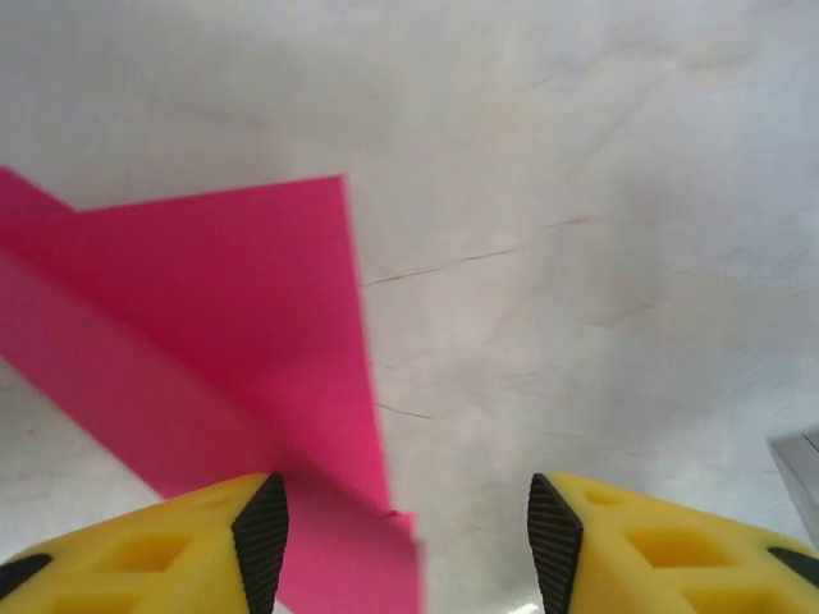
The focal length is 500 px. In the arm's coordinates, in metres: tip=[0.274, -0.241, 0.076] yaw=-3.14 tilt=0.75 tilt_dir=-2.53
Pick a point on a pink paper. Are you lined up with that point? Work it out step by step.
Pink paper: at (230, 320)
Spot straight below the gripper: (282, 430)
Offset right in the image ≈ -0.014 m
Offset up in the image ≈ 0.031 m
Image right, in the arm's axes = (cos(yaw), sin(yaw)) = (cos(-3.14), sin(-3.14)) = (-1.000, -0.002)
Image up, in the arm's axes = (-sin(yaw), cos(yaw)) = (0.002, -1.000)
Move = offset right × image right + offset up × image up = -0.014 × (-1.000, -0.002) + 0.031 × (0.002, -1.000) = (0.014, -0.031) m
New position = tip + move = (0.274, -0.241) + (0.014, -0.031) = (0.288, -0.272) m
Length of the move = √(0.014² + (-0.031)²) = 0.034 m
Lined up (within 0.02 m)? 0.034 ≥ 0.02, so no
